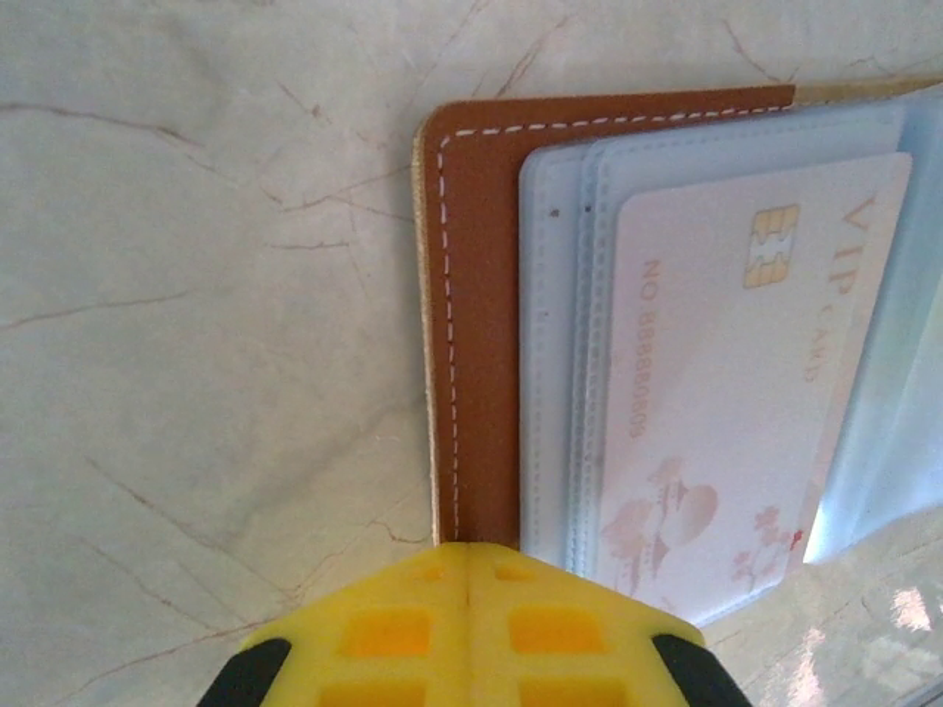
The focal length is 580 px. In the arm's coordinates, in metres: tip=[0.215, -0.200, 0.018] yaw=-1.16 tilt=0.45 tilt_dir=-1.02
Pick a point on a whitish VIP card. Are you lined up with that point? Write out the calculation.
Whitish VIP card: at (737, 399)
Where the gripper would land: (457, 558)
Gap right in the picture ~ 0.043 m
Gap up in the picture ~ 0.026 m
Picture right, in the arm's axes = (cos(yaw), sin(yaw)) = (cos(-1.16), sin(-1.16)) = (0.399, -0.917)
Picture up, in the arm's axes = (-sin(yaw), cos(yaw)) = (0.917, 0.399)
Move = gap right * picture right + gap up * picture up = 0.043 * (0.399, -0.917) + 0.026 * (0.917, 0.399) = (0.041, -0.029) m
New position = tip + move = (0.215, -0.200) + (0.041, -0.029) = (0.256, -0.229) m
Distance to move = sqrt(0.041**2 + (-0.029)**2) = 0.050 m
Lined up (within 0.02 m)? 0.050 >= 0.02, so no
